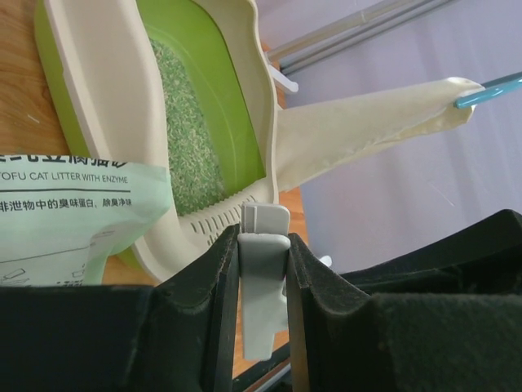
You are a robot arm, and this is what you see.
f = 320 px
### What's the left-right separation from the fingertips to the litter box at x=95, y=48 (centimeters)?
left 14.8

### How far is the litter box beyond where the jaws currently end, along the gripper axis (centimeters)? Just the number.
18.3

